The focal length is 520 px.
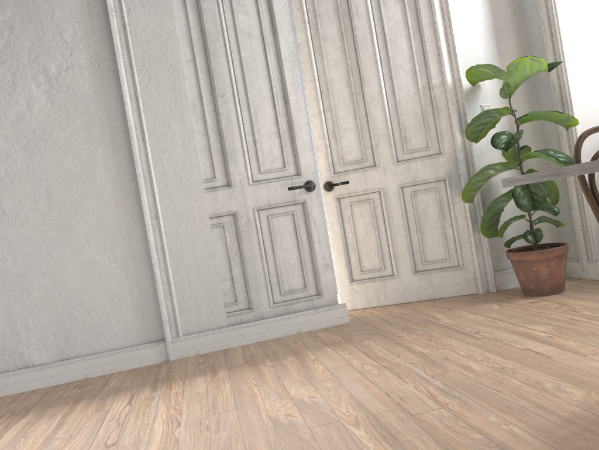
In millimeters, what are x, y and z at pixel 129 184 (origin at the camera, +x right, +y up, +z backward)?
(-1112, 295, -3394)

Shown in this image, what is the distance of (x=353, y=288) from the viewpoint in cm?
406

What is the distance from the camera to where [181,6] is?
11.5 feet

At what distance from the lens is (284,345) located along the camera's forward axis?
328 cm

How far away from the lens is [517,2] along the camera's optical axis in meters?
3.96

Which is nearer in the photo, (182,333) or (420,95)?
(182,333)

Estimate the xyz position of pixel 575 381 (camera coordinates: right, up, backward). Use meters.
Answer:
(1.02, -0.56, -1.92)

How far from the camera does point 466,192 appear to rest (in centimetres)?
362

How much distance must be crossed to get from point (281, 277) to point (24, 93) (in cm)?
203

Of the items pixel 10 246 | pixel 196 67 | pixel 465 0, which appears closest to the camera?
pixel 10 246

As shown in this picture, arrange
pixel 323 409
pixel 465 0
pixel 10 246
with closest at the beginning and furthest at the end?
1. pixel 323 409
2. pixel 10 246
3. pixel 465 0

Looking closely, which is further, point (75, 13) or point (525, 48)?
point (525, 48)

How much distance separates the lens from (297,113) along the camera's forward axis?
11.9 feet

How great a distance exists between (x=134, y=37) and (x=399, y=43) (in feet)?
6.29

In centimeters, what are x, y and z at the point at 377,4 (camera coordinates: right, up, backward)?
(59, 170, -393)

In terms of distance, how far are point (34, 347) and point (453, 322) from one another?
2.60 m

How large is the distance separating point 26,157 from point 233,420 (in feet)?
7.34

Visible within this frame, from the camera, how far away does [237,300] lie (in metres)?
3.54

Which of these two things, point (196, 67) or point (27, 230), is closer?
point (27, 230)

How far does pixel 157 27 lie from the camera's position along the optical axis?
3444 mm

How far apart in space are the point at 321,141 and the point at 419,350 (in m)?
1.96

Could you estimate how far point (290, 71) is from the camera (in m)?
3.63

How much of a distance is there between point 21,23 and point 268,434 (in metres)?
2.97
